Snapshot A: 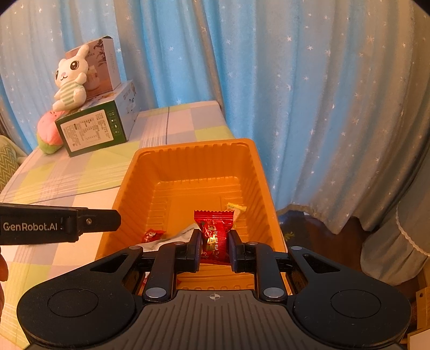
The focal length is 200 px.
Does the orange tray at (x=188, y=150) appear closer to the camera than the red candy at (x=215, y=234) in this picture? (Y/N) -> N
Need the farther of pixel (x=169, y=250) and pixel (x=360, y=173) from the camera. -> Pixel (x=360, y=173) is further.
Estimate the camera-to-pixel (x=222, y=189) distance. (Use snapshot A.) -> Maybe 359 millimeters.
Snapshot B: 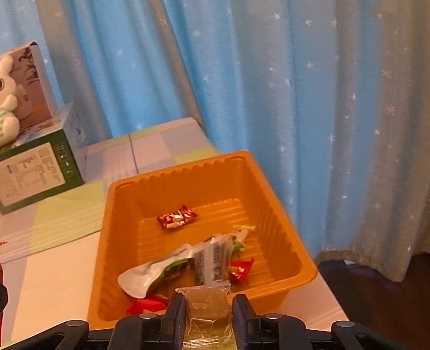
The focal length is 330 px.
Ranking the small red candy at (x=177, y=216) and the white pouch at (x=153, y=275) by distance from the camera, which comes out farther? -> That would be the small red candy.
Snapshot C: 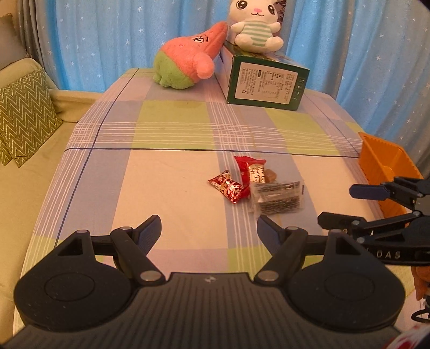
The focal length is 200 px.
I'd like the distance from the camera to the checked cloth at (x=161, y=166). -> The camera is 311 millimeters from the checked cloth at (x=161, y=166).
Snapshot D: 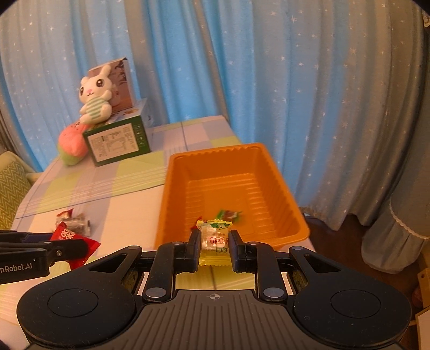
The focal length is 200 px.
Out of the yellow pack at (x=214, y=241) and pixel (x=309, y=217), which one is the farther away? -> Looks like pixel (x=309, y=217).
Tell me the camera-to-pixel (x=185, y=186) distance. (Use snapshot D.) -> Roughly 460 millimeters.
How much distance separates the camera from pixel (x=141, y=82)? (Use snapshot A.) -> That's 644 millimeters.
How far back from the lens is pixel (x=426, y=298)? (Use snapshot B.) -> Roughly 1073 millimeters from the viewpoint.
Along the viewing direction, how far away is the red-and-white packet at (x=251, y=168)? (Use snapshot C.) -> Close to 282 millimeters.
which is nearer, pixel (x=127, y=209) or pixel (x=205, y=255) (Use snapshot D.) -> Pixel (x=205, y=255) is closer.
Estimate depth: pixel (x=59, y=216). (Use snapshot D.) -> Roughly 367 millimeters from the viewpoint.
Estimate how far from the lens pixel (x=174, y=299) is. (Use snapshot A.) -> Roughly 54 millimeters.
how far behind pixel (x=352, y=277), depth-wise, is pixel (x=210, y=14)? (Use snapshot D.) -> That's about 502 millimeters.
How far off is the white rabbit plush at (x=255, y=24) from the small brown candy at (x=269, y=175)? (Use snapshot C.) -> I'd say 356 millimeters.
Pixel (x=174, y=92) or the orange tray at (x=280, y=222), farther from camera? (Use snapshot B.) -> Pixel (x=174, y=92) is more distant.
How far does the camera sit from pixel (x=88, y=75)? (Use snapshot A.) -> Roughly 463 millimeters.
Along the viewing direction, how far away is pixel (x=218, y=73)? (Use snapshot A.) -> Approximately 664 millimeters.
